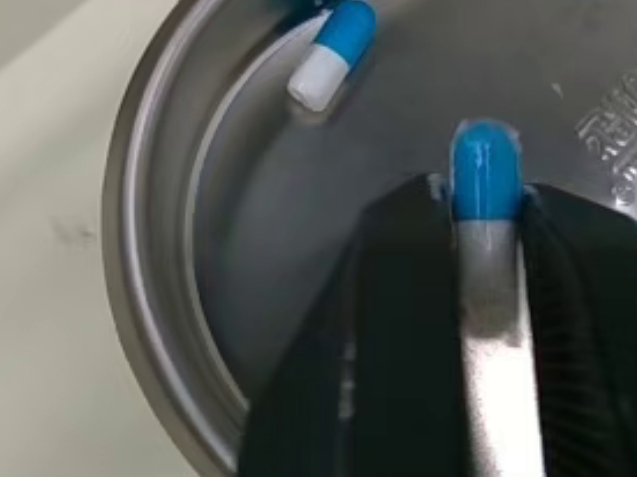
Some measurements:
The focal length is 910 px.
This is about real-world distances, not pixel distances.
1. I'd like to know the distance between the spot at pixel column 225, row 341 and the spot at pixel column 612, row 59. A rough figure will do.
~77 mm
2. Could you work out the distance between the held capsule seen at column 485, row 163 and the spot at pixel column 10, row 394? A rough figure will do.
~77 mm
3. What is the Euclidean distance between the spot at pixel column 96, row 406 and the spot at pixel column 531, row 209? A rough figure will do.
~73 mm
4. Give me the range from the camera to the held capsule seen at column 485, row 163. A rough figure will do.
~107 mm
